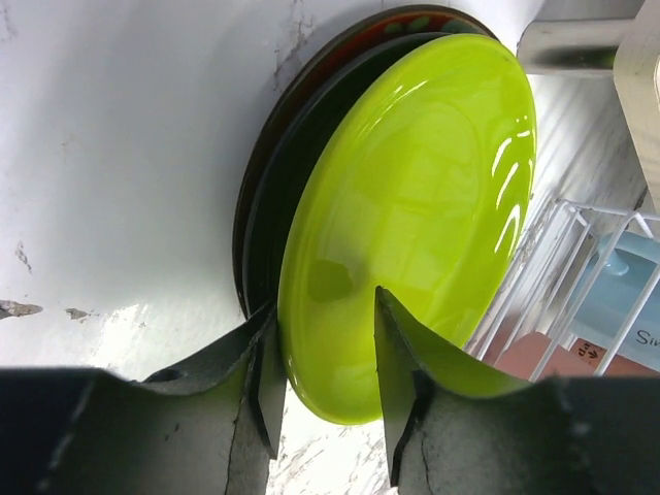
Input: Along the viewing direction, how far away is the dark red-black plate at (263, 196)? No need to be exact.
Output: 13 centimeters, roughly.
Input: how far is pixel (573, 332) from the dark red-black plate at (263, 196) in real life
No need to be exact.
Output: 32 centimeters
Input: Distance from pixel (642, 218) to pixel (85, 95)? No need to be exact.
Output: I get 29 centimeters.
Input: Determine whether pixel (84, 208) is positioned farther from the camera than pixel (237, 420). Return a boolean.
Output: true
